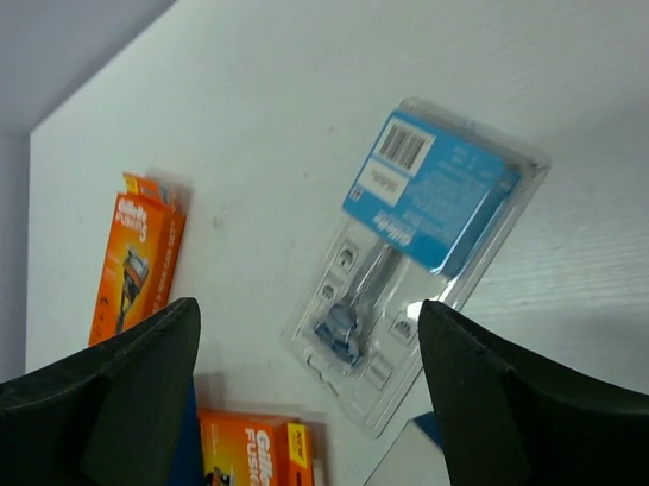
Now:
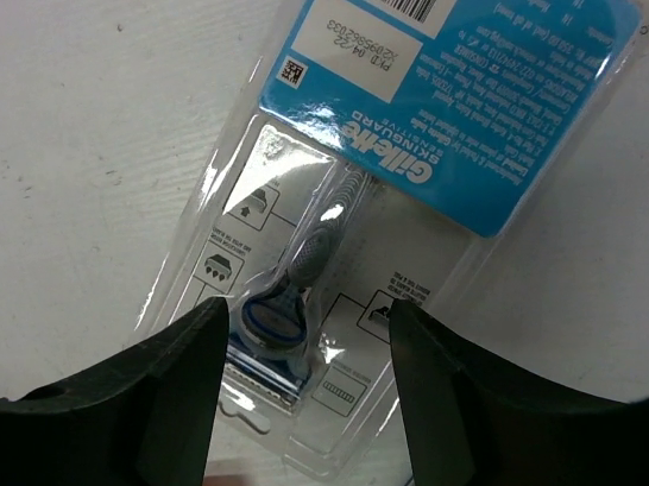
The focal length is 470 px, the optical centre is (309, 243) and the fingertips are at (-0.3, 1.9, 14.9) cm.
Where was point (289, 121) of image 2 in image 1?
[354, 216]
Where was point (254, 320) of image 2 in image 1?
[333, 315]
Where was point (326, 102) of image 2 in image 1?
[368, 207]
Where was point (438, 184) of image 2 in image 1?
[413, 245]
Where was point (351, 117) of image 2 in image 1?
[377, 213]
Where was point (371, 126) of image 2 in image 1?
[385, 218]
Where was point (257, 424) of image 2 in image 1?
[336, 389]
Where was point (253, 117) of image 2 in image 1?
[342, 214]
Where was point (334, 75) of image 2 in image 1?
[372, 194]
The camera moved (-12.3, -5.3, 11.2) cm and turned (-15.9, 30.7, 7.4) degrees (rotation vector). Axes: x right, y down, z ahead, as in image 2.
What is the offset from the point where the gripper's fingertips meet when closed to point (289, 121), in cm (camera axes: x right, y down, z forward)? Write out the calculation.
Match in image 1: (354, 216)
Lens distortion: small
Corrected for the turn = (354, 216) rotated by (15.9, -30.7, -7.4) degrees = (66, 78)
Shift in x = 66 − 289 = -223 px
Pixels from centre = 66 − 309 = -243 px
Depth = (focal length × move right − pixels from centre × move ahead) / shift = (470 × (-12.3) − (-243) × 11.2) / (-223) = (-5781 − (-2721.6)) / (-223) = -3059.4 / (-223) = 13.7 cm
Right of the camera = (x − centre x) × depth / focal length = (289 − 309) × 13.7 / 470 = -0.6 cm
Down from the camera = (y − centre y) × depth / focal length = (121 − 243) × 13.7 / 470 = -3.6 cm
From the fingertips = (right, down, depth) − fingertips = (-0.6, -3.6, 13.7) − (-0.3, 1.9, 14.9) = (-0.3, -5.5, -1.2) cm
Would the fingertips close on that exact spot? no
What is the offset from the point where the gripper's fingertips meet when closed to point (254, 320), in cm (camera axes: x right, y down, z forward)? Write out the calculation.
Match in image 1: (333, 315)
Lens distortion: small
Corrected for the turn = (333, 315) rotated by (15.9, -30.7, -7.4) degrees = (62, 195)
Shift in x = 62 − 254 = -192 px
Pixels from centre = 62 − 309 = -247 px
Depth = (focal length × move right − pixels from centre × move ahead) / shift = (470 × (-12.3) − (-247) × 11.2) / (-192) = (-5781 − (-2766.4)) / (-192) = -3014.6 / (-192) = 15.7 cm
Right of the camera = (x − centre x) × depth / focal length = (254 − 309) × 15.7 / 470 = -1.8 cm
Down from the camera = (y − centre y) × depth / focal length = (320 − 243) × 15.7 / 470 = 2.6 cm
From the fingertips = (right, down, depth) − fingertips = (-1.8, 2.6, 15.7) − (-0.3, 1.9, 14.9) = (-1.5, 0.7, 0.8) cm
Would the fingertips close on that exact spot? maybe
